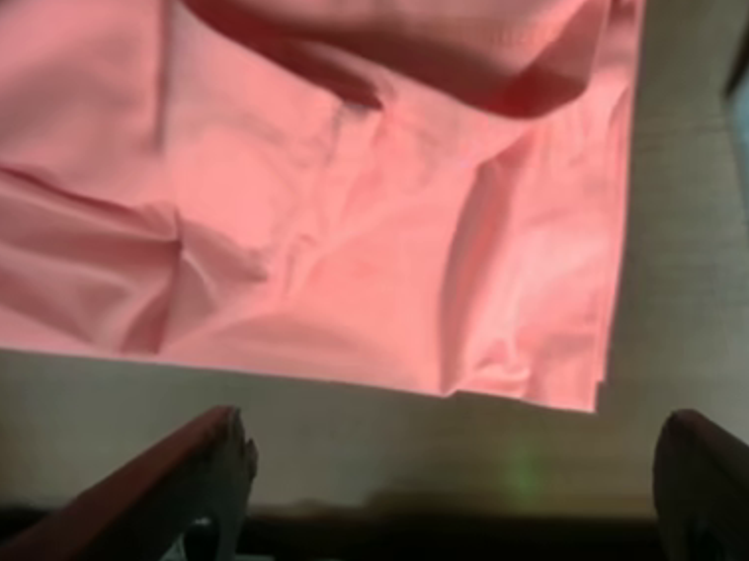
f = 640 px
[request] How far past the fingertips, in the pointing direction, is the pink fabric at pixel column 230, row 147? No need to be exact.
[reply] 10 centimeters
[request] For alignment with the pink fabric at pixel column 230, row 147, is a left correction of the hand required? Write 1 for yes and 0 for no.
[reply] 1
